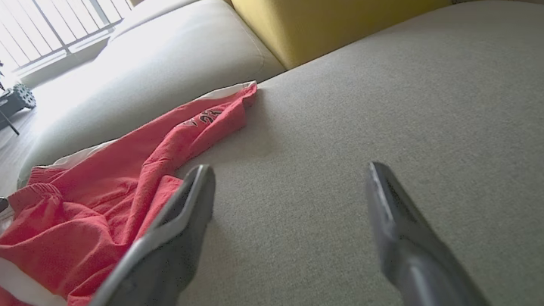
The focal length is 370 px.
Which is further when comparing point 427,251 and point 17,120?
point 17,120

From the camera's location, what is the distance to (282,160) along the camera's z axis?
1.068 ft

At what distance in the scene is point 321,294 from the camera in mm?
222

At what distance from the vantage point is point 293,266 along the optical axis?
242 mm

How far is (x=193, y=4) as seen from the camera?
4.669ft

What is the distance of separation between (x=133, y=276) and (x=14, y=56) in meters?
3.745

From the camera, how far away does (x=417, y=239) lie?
0.081m

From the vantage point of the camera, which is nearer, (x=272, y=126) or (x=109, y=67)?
(x=272, y=126)

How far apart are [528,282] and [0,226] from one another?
404mm

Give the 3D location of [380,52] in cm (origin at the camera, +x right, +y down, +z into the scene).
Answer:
(13.2, -12.0, 43.8)

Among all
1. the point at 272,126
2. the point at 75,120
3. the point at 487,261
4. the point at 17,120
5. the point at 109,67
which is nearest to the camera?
the point at 487,261

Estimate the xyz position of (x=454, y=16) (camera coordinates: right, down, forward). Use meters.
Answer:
(0.245, -0.182, 0.479)

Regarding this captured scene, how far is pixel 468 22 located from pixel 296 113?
248 mm

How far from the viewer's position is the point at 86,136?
2.282 ft

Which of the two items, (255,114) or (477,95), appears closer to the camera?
(477,95)

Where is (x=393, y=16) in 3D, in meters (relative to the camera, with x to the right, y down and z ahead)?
(0.200, -0.223, 0.589)

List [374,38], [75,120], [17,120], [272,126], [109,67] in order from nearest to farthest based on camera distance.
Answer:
[272,126] < [374,38] < [75,120] < [109,67] < [17,120]

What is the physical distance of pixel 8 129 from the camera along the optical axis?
2.312 metres

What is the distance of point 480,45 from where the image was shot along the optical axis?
14.58 inches

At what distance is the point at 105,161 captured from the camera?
0.410m

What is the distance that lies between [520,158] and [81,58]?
3.423 metres

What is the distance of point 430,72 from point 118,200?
32.2 centimetres

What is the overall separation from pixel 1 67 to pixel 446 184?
10.497 feet
